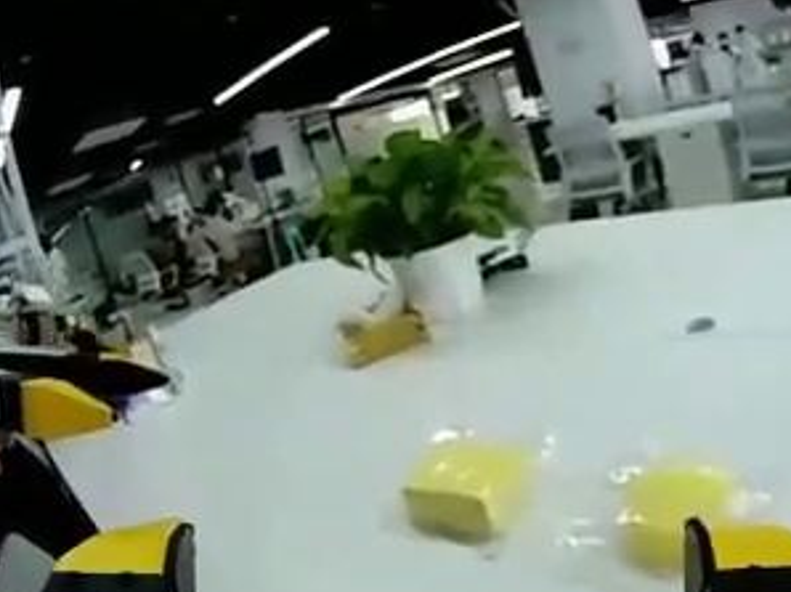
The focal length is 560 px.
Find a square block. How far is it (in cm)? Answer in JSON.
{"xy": [476, 487], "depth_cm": 41.9}
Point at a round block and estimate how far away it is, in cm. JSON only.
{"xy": [678, 508], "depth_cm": 32.5}
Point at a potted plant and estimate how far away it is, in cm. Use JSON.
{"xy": [431, 221], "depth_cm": 89.1}
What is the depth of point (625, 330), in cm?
70.0
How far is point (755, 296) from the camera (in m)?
0.654
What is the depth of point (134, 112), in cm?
512.8
